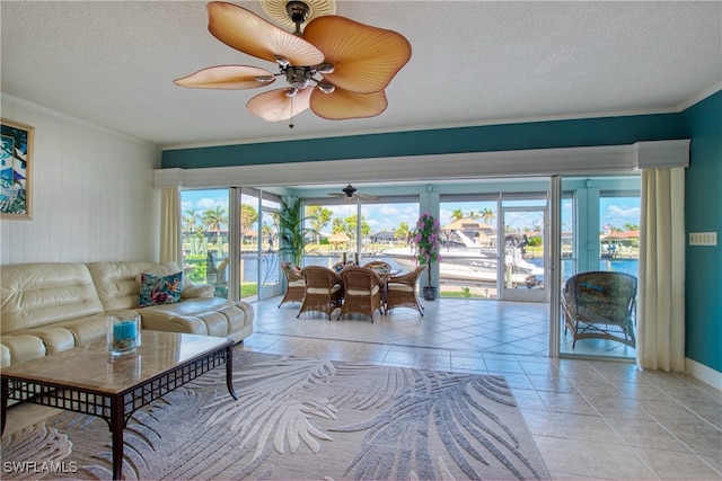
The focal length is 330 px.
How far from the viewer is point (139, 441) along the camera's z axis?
205cm

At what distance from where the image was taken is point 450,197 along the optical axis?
7.43 metres

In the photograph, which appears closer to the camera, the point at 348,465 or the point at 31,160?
the point at 348,465

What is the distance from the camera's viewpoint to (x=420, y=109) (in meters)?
3.52

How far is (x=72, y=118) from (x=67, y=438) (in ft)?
11.2

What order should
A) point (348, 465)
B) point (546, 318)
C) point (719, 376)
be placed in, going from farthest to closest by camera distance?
point (546, 318) → point (719, 376) → point (348, 465)

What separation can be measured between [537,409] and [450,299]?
4.77m

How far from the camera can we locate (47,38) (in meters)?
2.28

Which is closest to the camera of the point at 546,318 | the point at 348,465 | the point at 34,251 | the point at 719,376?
the point at 348,465

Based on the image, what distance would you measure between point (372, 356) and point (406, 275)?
209 cm

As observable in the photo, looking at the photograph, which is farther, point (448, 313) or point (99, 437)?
point (448, 313)

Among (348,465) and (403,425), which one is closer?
(348,465)

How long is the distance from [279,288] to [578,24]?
694 cm

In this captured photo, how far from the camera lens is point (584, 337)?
368 cm

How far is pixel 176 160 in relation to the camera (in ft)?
16.1

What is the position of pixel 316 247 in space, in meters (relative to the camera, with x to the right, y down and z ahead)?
(-1.07, 0.16, 8.01)

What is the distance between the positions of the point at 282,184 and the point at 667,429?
436cm

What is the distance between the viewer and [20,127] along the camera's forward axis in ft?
10.7

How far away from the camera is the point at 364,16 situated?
2.06m

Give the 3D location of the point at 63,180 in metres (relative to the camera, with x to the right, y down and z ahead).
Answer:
(-3.32, -0.67, 3.71)

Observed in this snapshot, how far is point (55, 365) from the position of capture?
6.77 feet

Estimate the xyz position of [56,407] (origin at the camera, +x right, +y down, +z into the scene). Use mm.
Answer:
(-1700, 934, 1859)

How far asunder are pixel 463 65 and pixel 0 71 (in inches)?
148
